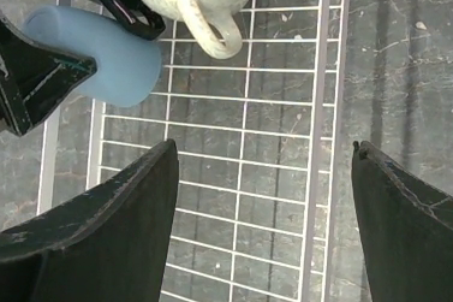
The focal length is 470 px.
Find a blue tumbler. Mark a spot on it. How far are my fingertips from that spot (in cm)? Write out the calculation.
Where the fingertips would meet: pixel (263, 157), depth ≈ 14.9 cm
Blue tumbler: pixel (129, 60), depth ≈ 40.9 cm
Forward = object depth - fingertip depth = 40.9 - 14.9 = 26.0 cm
Right of the fingertips ≈ -12.0 cm
Down from the fingertips ≈ -5.4 cm
Total distance = √(forward² + right² + down²) = √(26.0² + (-12.0)² + (-5.4)²) = 29.1 cm
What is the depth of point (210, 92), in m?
0.48
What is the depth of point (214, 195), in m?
0.47
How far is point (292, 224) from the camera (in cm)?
42.7
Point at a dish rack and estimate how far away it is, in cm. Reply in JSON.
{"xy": [251, 119], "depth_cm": 45.4}
